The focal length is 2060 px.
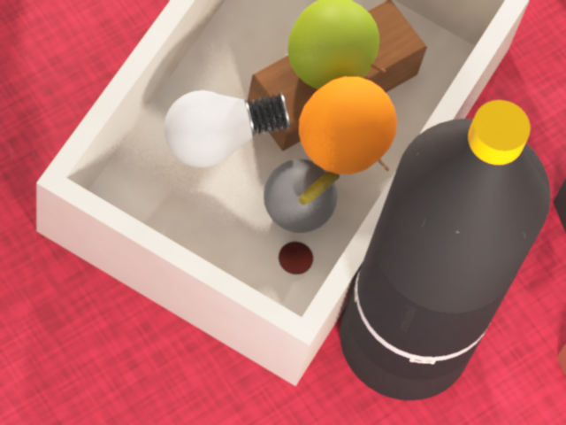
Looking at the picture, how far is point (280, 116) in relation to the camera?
1.349 meters

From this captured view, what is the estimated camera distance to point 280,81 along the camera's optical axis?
4.527 ft

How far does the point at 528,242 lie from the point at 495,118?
0.091 metres

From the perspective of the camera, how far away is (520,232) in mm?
1132

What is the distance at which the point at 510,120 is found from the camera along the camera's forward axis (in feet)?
3.551

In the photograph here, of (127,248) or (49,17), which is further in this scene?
(49,17)

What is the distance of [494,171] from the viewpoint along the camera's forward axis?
109.5 cm

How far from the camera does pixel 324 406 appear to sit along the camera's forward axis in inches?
52.60

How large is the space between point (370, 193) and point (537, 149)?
12.5cm

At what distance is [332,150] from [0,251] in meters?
0.232

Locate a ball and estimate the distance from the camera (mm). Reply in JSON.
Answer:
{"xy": [288, 195], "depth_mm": 1343}

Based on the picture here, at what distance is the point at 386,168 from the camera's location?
1336 millimetres

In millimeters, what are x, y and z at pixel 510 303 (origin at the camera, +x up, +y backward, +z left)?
(-61, -1381, -152)

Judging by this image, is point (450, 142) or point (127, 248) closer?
point (450, 142)

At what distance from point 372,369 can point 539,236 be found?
0.168m

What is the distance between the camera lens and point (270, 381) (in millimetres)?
1339

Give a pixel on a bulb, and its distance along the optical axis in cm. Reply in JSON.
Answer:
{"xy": [219, 125], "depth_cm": 133.2}

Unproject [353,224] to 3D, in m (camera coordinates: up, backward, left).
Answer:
(-0.008, -1.389, -0.047)
